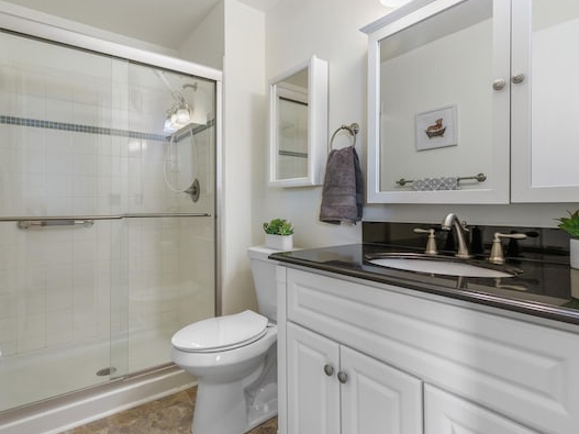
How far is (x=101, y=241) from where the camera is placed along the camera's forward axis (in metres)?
1.95

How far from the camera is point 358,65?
5.21 feet

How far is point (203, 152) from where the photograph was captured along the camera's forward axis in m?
2.11

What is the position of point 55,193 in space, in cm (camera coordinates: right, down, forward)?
(-137, -13, 180)

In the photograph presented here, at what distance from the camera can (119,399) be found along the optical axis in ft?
5.32

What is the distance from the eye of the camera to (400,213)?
1.45 m

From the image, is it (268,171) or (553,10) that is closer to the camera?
(553,10)

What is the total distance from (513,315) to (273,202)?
61.2 inches

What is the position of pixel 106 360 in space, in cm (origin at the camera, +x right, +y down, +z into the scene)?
(-108, 85, 181)

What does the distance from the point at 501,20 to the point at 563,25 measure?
0.17m

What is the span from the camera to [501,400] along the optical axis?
685 millimetres

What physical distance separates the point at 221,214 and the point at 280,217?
379 millimetres

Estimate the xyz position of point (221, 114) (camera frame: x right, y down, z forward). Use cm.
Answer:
(-44, -65, 203)

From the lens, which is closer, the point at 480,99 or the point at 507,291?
the point at 507,291

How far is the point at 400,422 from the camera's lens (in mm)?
848

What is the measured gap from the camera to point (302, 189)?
73.9 inches

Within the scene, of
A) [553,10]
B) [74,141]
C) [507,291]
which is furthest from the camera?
[74,141]

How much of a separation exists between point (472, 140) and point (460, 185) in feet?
0.53

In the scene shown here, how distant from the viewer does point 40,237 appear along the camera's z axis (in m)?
1.83

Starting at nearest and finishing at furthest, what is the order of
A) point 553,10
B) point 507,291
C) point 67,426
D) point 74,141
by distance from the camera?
point 507,291 < point 553,10 < point 67,426 < point 74,141

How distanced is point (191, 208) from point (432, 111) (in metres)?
1.50

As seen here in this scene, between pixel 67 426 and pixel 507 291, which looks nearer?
pixel 507 291

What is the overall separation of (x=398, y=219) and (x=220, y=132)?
1215 millimetres
